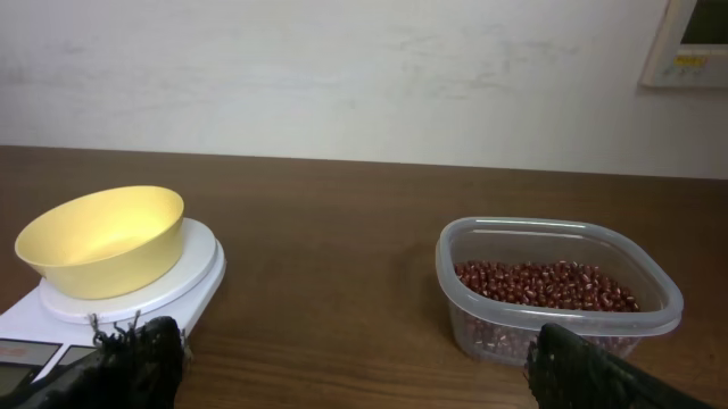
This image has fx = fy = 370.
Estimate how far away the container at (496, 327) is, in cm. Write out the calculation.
Real size ≈ 15.7 cm
Edge pixels: (444, 290), (679, 290)
Size in pixels = 679 − 444 = 235 px
Depth = focal length × real size ÷ size in pixels = 370 × 15.7 ÷ 235 = 24.7 cm
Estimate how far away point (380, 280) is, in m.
0.371
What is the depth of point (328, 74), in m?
0.570
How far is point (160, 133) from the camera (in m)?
0.650
